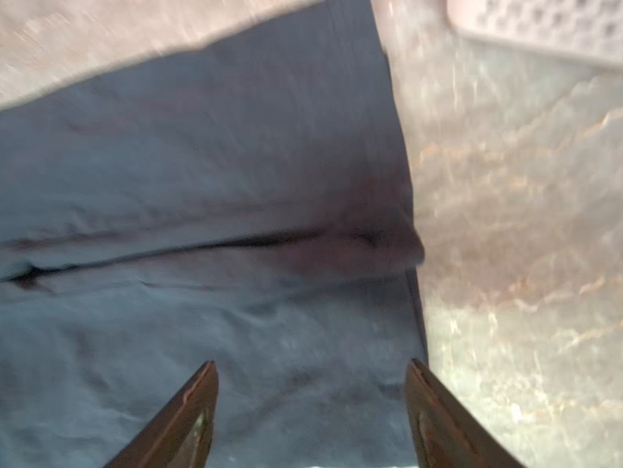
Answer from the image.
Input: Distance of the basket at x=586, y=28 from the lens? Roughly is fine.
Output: Somewhere near 6 in.
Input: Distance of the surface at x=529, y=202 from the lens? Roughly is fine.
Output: Somewhere near 6 in.
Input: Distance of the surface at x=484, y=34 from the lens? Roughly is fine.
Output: Somewhere near 6 in.
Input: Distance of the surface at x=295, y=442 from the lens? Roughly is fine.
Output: Somewhere near 6 in.
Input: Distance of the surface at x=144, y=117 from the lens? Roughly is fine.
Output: Somewhere near 7 in.
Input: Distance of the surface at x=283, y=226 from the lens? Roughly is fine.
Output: Somewhere near 7 in.
